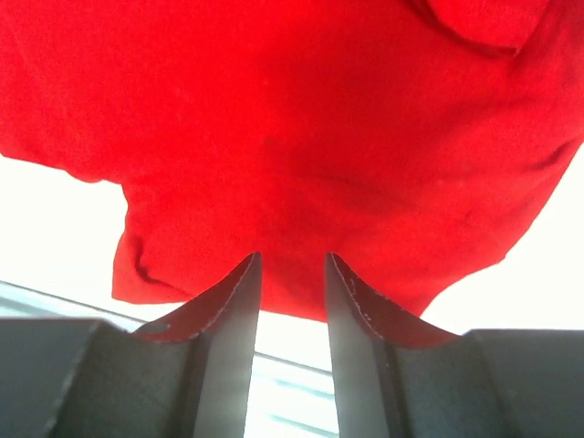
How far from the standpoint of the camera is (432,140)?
6.07 inches

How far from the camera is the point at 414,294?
0.580ft

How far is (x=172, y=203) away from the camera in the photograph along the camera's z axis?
190 millimetres

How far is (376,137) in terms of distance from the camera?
0.16 m

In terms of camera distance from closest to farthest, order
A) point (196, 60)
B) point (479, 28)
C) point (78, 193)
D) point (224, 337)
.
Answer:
point (224, 337) → point (479, 28) → point (196, 60) → point (78, 193)

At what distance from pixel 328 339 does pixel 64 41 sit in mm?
215

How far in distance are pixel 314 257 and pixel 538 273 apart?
10.9 centimetres

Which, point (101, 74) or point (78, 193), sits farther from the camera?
point (78, 193)

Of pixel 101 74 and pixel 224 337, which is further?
pixel 101 74

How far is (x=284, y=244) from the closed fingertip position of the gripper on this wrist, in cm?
3.1

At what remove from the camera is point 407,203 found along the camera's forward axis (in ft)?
0.53

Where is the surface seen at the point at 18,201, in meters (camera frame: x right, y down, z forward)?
(-0.175, -0.014, 0.225)

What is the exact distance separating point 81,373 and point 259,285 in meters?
0.11

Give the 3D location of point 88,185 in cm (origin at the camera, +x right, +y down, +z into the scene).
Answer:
(-12.2, -2.3, 21.0)

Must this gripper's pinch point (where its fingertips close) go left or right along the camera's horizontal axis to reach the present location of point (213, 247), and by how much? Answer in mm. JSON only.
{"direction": "left", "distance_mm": 40}

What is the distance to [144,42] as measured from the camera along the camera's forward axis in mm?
175

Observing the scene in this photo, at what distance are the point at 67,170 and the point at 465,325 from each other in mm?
240

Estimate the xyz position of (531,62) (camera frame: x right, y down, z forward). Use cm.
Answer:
(9.6, -6.5, 14.2)

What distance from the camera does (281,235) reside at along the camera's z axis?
0.18m

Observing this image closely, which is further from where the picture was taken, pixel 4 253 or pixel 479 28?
pixel 4 253

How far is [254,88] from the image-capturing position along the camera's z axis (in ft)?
0.56

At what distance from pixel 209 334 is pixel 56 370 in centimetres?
3.7

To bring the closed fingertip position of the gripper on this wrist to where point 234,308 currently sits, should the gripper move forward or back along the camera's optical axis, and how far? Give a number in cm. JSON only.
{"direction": "back", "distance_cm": 6.1}

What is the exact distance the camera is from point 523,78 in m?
0.14

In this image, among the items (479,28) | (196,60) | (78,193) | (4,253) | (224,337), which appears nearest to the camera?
(224,337)

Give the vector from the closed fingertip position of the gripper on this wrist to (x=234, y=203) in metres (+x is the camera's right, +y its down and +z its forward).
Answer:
(-0.028, -0.028, 0.033)

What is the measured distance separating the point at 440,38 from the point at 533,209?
0.08m
